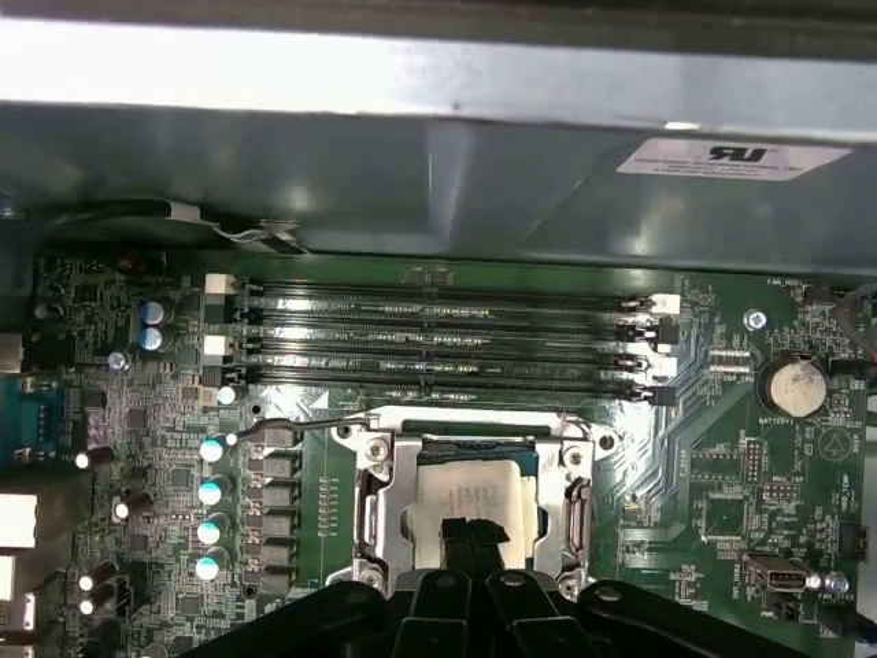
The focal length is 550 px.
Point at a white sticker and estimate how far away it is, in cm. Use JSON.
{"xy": [705, 158], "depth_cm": 8.6}
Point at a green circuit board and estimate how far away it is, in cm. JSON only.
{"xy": [717, 479], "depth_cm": 19.7}
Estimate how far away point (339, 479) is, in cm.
19.5
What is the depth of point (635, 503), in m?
0.196
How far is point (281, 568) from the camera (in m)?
0.193
